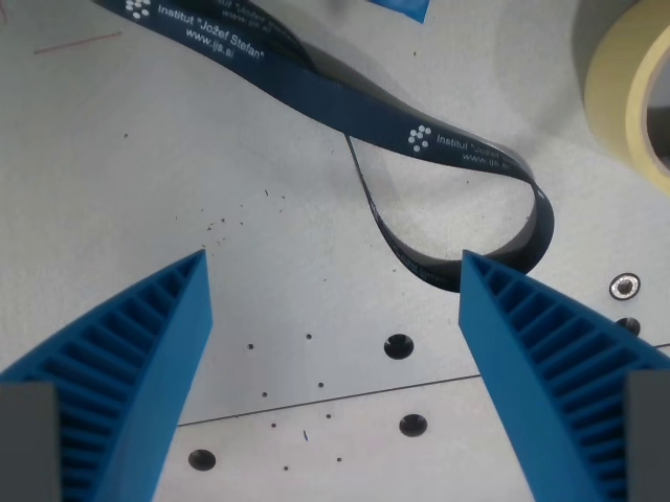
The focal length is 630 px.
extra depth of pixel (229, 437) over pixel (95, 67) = 10 cm
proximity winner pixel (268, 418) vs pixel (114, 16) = pixel (114, 16)
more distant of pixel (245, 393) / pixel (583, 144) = pixel (245, 393)
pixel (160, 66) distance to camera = 31 cm
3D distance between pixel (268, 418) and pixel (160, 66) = 22 cm
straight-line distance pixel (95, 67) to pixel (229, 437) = 24 cm
